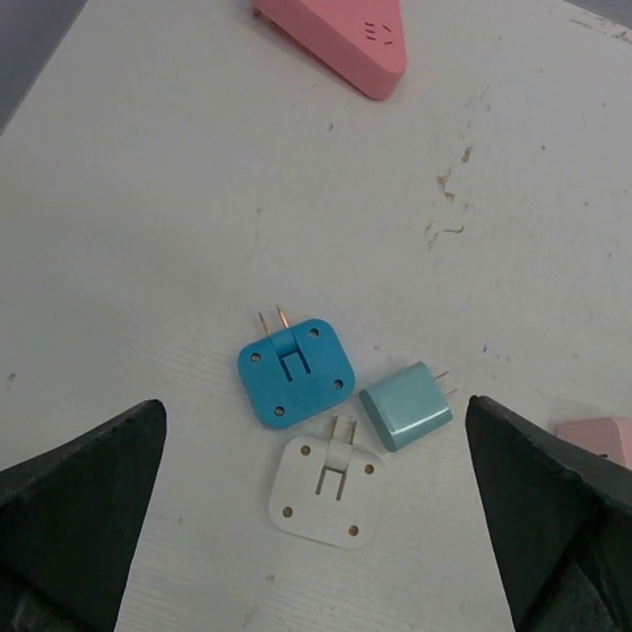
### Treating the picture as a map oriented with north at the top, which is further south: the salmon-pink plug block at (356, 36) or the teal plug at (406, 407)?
the teal plug

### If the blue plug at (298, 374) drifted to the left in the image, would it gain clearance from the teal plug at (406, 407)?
yes

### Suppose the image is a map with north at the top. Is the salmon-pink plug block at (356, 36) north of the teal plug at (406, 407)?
yes

